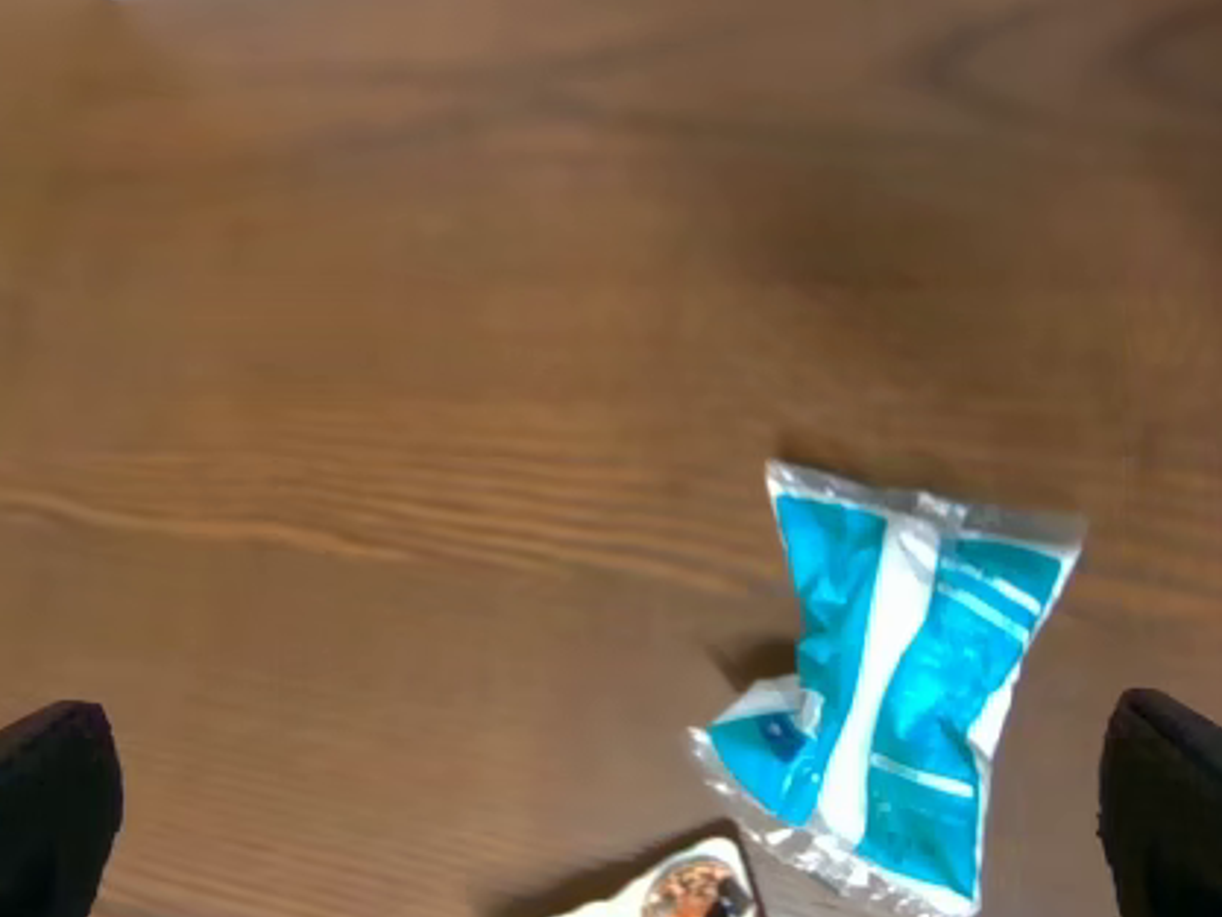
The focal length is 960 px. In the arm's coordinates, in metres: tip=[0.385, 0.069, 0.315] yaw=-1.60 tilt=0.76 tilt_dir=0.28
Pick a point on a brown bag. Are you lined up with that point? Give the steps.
Brown bag: pixel (663, 903)
Spot straight below the gripper: (773, 702)
Offset right in the picture ≈ -0.049 m
Offset up in the picture ≈ -0.078 m
Picture right, in the arm's axes = (cos(yaw), sin(yaw)) = (cos(-1.60), sin(-1.60)) = (-0.029, -1.000)
Picture up, in the arm's axes = (-sin(yaw), cos(yaw)) = (1.000, -0.029)
Move = offset right × picture right + offset up × picture up = -0.049 × (-0.029, -1.000) + (-0.078) × (1.000, -0.029) = (-0.077, 0.051) m
Goal = tip + move = (0.385, 0.069) + (-0.077, 0.051) = (0.308, 0.120) m
Length of the move = √((-0.077)² + 0.051²) = 0.092 m
Lined up (within 0.02 m)? 0.092 ≥ 0.02, so no
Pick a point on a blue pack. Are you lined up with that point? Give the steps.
Blue pack: pixel (898, 687)
Spot straight below the gripper: (773, 702)
Offset right in the picture ≈ 0.044 m
Offset up in the picture ≈ 0.005 m
Picture right, in the arm's axes = (cos(yaw), sin(yaw)) = (cos(-1.60), sin(-1.60)) = (-0.029, -1.000)
Picture up, in the arm's axes = (-sin(yaw), cos(yaw)) = (1.000, -0.029)
Move = offset right × picture right + offset up × picture up = 0.044 × (-0.029, -1.000) + 0.005 × (1.000, -0.029) = (0.004, -0.044) m
Goal = tip + move = (0.385, 0.069) + (0.004, -0.044) = (0.389, 0.025) m
Length of the move = √(0.004² + (-0.044)²) = 0.044 m
Lined up (within 0.02 m)? 0.044 ≥ 0.02, so no
